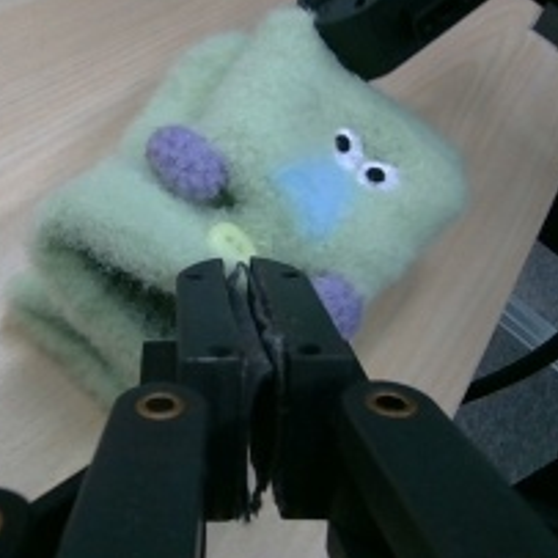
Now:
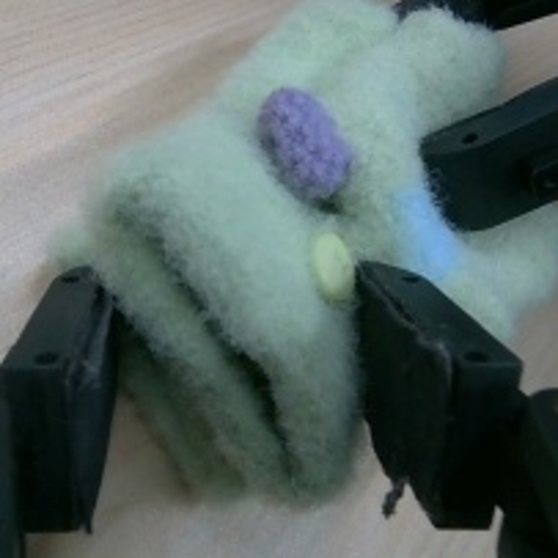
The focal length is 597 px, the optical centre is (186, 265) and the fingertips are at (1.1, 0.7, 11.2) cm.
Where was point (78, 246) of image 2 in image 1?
[26, 282]
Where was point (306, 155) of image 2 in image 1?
[180, 172]
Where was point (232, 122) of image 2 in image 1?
[127, 161]
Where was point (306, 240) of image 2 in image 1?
[204, 230]
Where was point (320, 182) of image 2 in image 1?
[201, 188]
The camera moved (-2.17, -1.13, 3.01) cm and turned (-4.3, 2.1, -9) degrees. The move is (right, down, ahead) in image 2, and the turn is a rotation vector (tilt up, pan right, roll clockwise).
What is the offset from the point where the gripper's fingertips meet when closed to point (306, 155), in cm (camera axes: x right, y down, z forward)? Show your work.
Match in image 1: (180, 172)
Lens distortion: small
With the camera's turn undone = (180, 172) rotated by (4.3, -2.1, 9) degrees = (176, 124)
Disparity in x = 176 - 306 = -130 px
Pixels from centre = 176 - 186 = -10 px
Depth = (focal length * move right - pixels from centre * move ahead) / disparity = (597 * (-2.17) - (-10) * 3.01) / (-130) = (-1295.49 - (-30.1)) / (-130) = -1265.39 / (-130) = 9.7 cm
Right of the camera = (x - centre x) * depth / focal length = (306 - 186) * 9.7 / 597 = 1.9 cm
Down from the camera = (y - centre y) * depth / focal length = (155 - 265) * 9.7 / 597 = -1.8 cm
Offset = (right, down, depth) - fingertips = (1.9, -1.8, 9.7) - (1.1, 0.7, 11.2) = (0.8, -2.5, -1.5) cm
Between the fingers? no
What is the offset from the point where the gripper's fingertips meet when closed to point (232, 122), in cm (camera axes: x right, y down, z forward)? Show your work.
Match in image 1: (127, 161)
Lens distortion: small
With the camera's turn undone = (127, 161) rotated by (4.3, -2.1, 9) degrees = (125, 104)
Disparity in x = 125 - 232 = -107 px
Pixels from centre = 125 - 186 = -61 px
Depth = (focal length * move right - pixels from centre * move ahead) / disparity = (597 * (-2.17) - (-61) * 3.01) / (-107) = (-1295.49 - (-183.61)) / (-107) = -1111.88 / (-107) = 10.4 cm
Right of the camera = (x - centre x) * depth / focal length = (232 - 186) * 10.4 / 597 = 0.8 cm
Down from the camera = (y - centre y) * depth / focal length = (122 - 265) * 10.4 / 597 = -2.5 cm
Offset = (right, down, depth) - fingertips = (0.8, -2.5, 10.4) - (1.1, 0.7, 11.2) = (-0.3, -3.2, -0.8) cm
Between the fingers? no
